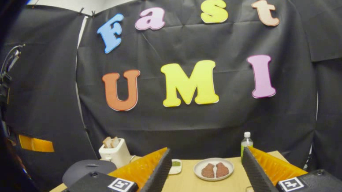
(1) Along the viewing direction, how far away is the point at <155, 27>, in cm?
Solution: The point at <155, 27> sits 92.7 centimetres from the camera.
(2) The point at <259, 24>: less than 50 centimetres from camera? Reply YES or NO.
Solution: NO
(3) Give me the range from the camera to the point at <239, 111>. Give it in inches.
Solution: From the lens, the point at <239, 111> is about 31.5 inches away.
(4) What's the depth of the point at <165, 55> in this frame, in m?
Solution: From the lens, the point at <165, 55> is about 0.921 metres away.
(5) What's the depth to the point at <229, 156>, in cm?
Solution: In camera coordinates, the point at <229, 156> has a depth of 82.1 centimetres.
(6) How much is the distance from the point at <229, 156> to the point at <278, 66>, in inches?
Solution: The real-world distance between the point at <229, 156> and the point at <278, 66> is approximately 30.6 inches.
